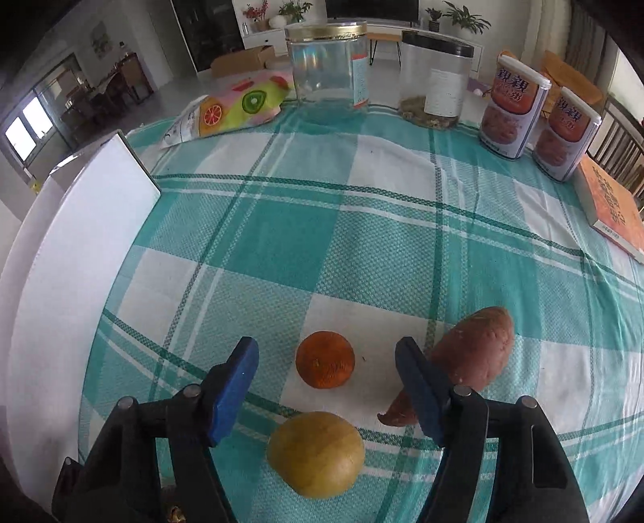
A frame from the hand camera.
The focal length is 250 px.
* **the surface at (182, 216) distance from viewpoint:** 21 cm.
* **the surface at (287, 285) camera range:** 17 cm.
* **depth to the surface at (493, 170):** 20 cm.
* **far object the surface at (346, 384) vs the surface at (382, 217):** The surface at (382, 217).
